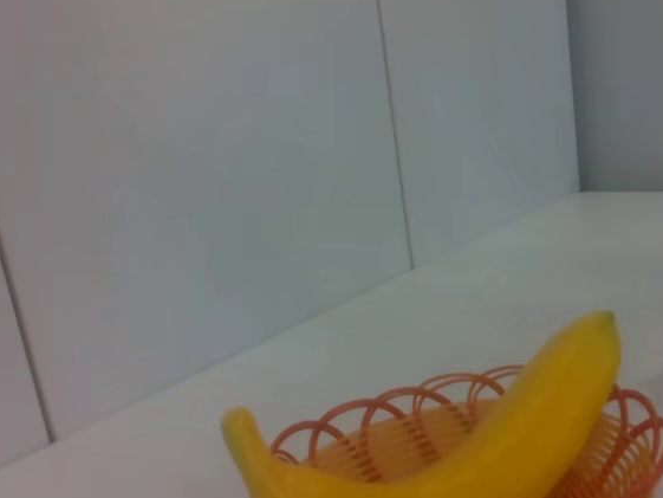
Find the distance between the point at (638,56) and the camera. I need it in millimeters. Roughly 848 millimeters from the viewpoint.
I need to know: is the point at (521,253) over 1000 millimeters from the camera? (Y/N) N.
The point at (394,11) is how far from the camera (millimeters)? About 649 millimeters.
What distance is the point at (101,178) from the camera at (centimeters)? About 47 centimeters.
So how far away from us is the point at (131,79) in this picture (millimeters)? 473 millimeters.
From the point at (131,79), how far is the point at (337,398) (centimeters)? They're about 25 centimeters apart.
